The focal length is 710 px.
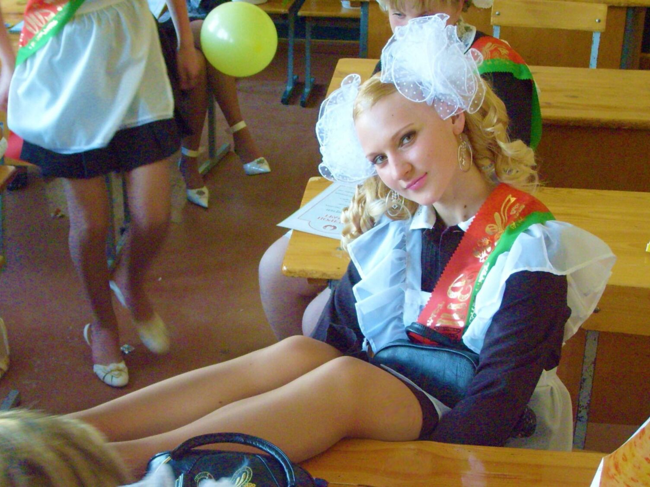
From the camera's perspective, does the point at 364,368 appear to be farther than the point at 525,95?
No

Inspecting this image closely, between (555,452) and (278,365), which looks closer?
(555,452)

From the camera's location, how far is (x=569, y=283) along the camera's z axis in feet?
4.08

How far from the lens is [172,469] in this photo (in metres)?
0.86

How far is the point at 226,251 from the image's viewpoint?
307 centimetres

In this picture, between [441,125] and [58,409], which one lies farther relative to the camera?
[58,409]

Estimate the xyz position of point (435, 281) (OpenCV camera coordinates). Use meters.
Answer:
(0.22, 0.07, 1.40)

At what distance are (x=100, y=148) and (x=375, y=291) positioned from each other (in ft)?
3.54

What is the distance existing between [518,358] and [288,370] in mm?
392

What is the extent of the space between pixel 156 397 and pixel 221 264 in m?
1.86

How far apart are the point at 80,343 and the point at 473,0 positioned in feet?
5.75

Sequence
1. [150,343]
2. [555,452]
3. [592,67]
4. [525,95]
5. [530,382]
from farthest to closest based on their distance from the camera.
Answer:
[592,67], [150,343], [525,95], [530,382], [555,452]

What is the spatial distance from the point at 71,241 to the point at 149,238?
234mm

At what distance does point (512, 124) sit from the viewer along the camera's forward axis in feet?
6.17

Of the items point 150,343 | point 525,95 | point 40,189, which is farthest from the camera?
point 40,189

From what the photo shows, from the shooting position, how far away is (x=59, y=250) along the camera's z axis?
3.07m

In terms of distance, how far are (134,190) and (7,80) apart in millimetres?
471

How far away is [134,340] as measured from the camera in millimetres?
2506

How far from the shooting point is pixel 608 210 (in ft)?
5.51

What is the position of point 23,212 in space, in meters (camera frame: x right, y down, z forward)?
(-1.43, -0.15, 3.36)

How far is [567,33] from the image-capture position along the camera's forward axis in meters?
3.53

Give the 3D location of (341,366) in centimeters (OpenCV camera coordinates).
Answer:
(3, 20, 114)

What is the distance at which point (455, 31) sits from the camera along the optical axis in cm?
129
